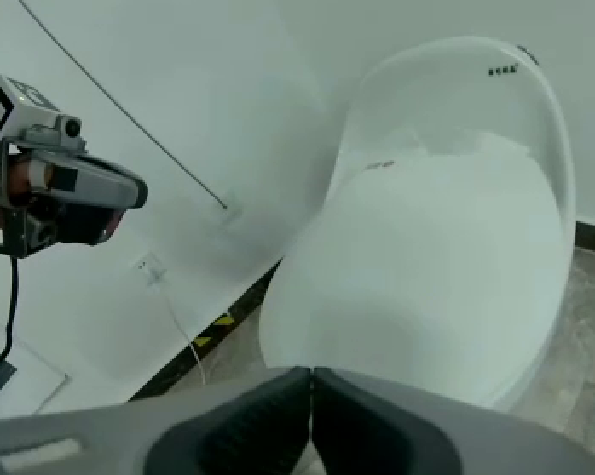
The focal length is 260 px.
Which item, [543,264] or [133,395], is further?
[133,395]

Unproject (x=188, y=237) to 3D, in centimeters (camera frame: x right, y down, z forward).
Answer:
(-38.3, 0.0, 86.8)

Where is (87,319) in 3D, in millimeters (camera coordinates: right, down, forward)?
(-719, 275, 725)

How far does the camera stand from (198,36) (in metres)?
0.72

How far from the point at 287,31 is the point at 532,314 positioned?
115.7 centimetres

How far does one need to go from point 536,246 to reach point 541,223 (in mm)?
36

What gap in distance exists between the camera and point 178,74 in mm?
720

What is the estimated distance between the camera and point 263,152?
0.95 m

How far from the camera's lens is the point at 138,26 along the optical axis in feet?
2.00

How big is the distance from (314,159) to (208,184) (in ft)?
1.52

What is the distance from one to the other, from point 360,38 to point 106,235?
2.895 feet

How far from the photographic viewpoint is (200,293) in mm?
926

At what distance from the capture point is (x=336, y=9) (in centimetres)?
66.6

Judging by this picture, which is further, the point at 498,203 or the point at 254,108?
the point at 254,108

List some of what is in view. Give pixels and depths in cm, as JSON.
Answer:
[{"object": "toilet", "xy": [457, 232], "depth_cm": 27.4}]

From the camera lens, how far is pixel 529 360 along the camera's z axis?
6.26 inches

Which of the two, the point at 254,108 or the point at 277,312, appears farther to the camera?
the point at 254,108

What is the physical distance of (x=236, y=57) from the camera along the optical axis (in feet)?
2.62
